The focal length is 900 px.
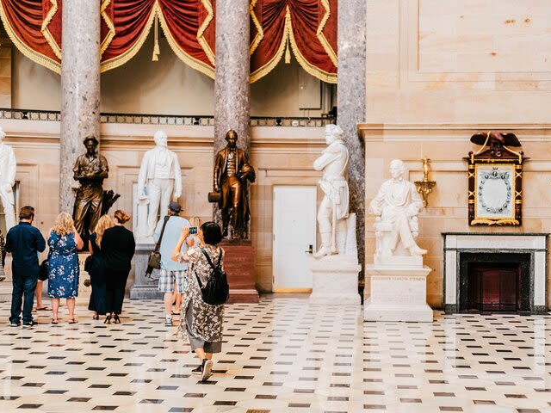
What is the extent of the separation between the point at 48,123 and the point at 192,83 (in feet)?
12.2

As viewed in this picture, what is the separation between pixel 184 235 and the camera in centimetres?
818

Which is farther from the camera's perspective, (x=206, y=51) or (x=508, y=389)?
(x=206, y=51)

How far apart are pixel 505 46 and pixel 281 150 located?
489 cm

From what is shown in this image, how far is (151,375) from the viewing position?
26.0 feet

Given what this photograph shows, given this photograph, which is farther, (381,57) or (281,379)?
(381,57)

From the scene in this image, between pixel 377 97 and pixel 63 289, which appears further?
pixel 377 97

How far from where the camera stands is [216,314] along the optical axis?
7611mm

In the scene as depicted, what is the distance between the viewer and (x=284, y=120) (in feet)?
58.0

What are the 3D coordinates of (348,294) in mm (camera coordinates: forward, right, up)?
(14255, 1147, -1392)

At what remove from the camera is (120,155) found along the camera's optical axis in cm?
1673

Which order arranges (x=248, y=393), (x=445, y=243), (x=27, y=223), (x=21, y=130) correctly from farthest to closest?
(x=21, y=130), (x=445, y=243), (x=27, y=223), (x=248, y=393)

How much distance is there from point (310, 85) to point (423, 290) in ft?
27.5

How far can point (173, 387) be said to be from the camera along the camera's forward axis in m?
7.38

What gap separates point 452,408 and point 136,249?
30.8 feet

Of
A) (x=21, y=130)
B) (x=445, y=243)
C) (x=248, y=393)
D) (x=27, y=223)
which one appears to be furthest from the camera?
(x=21, y=130)

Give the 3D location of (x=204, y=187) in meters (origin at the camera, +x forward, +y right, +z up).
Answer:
(16.86, -1.32, 0.36)

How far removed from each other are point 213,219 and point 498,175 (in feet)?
16.0

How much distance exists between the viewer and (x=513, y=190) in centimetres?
1344

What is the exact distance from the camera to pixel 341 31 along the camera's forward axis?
16.0 meters

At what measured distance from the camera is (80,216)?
14298mm

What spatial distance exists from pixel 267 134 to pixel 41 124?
415 centimetres

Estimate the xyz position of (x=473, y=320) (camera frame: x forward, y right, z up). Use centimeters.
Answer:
(1226, 269, -155)
